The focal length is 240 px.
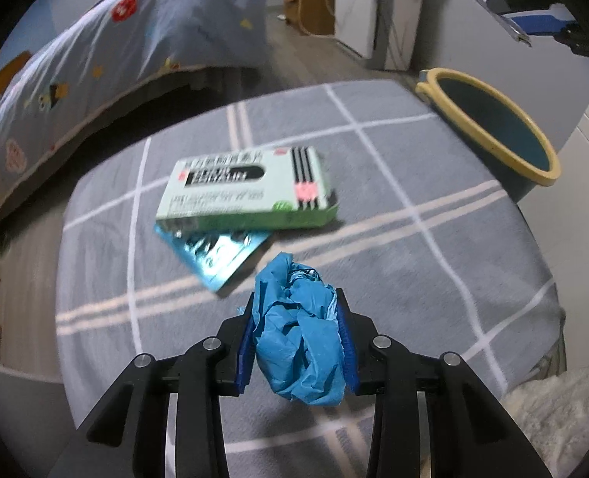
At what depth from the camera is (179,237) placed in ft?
0.571

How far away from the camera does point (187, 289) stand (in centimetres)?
16.5

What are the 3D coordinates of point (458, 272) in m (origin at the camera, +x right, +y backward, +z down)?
(0.129, -0.154, 0.026)

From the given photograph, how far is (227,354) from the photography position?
0.071 m

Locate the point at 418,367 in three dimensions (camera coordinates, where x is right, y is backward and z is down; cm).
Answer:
(4.1, -6.3, 4.3)

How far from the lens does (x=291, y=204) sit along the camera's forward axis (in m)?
0.166

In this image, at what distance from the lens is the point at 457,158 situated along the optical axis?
206 millimetres

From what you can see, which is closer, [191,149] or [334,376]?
[334,376]

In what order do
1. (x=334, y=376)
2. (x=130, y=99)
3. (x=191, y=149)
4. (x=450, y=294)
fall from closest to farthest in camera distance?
(x=334, y=376) → (x=450, y=294) → (x=191, y=149) → (x=130, y=99)

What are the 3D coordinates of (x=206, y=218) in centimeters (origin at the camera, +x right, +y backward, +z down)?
(-6.3, -16.2, -1.4)

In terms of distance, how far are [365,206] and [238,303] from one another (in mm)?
125

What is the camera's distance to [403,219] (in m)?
0.180

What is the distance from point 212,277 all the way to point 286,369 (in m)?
0.103

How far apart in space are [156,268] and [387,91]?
1.152 ft

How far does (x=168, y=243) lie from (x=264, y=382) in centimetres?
13.5

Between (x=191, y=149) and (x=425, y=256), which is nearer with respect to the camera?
(x=425, y=256)

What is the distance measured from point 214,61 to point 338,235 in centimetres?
52.7

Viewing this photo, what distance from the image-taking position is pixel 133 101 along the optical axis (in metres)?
0.473

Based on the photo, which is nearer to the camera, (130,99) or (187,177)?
(187,177)

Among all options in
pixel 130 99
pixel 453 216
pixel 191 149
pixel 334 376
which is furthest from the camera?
pixel 130 99

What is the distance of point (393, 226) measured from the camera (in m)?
0.178

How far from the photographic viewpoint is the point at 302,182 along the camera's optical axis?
178mm

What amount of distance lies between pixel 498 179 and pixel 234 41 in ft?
1.890
